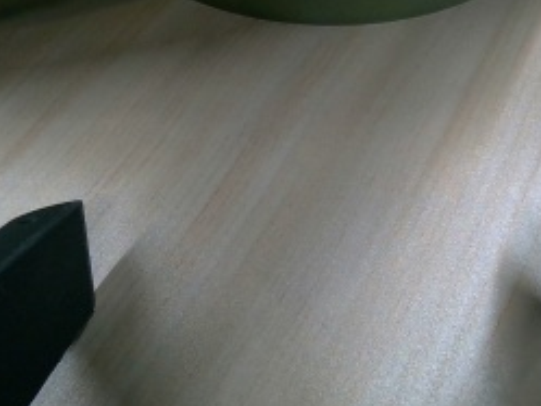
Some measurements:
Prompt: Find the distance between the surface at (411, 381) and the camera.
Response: 9.2 cm

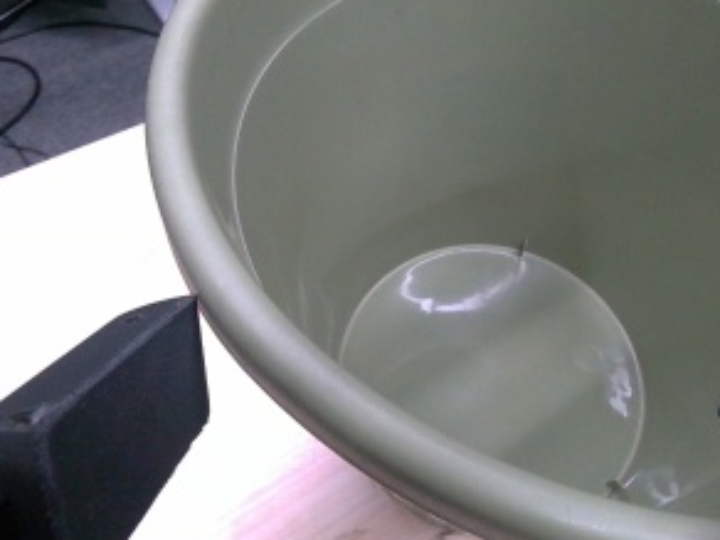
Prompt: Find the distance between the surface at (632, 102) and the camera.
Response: 18.7 cm

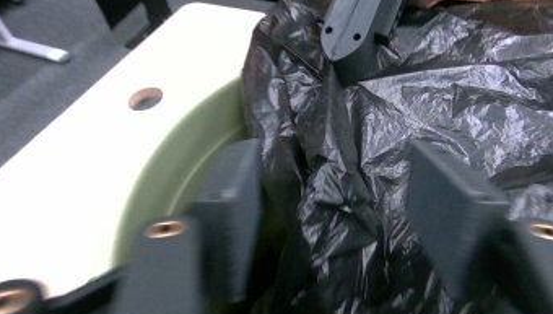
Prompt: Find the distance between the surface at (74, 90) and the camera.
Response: 149.9 cm

